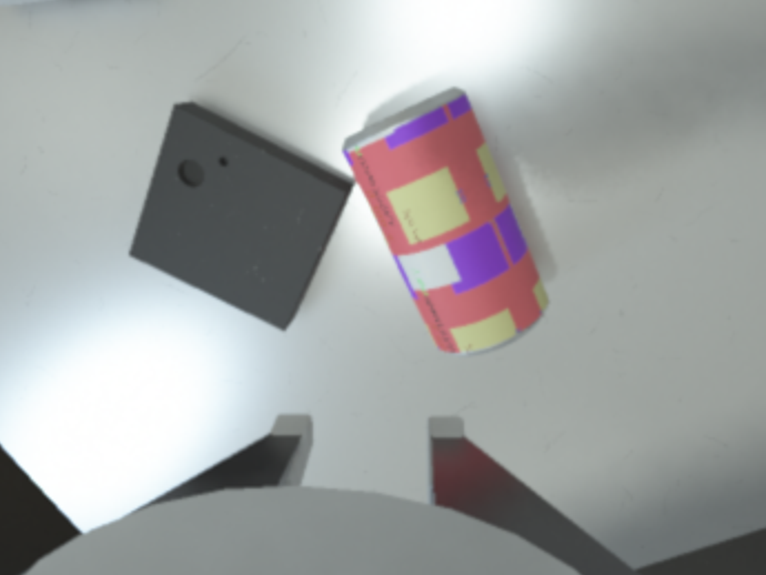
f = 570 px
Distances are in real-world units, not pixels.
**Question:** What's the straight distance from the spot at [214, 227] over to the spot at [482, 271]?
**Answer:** 15.7 cm

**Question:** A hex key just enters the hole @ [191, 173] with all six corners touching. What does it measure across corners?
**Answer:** 1.5 cm

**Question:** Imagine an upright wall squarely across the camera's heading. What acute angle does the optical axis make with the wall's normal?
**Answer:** 66 degrees

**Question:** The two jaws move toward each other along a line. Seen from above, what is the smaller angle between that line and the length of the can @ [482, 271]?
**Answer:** 65 degrees

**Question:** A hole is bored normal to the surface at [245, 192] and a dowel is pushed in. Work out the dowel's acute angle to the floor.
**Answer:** 90 degrees

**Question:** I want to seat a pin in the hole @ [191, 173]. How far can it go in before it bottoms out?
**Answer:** 0.7 cm

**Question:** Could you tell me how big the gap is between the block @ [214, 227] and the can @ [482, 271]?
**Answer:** 1.4 cm

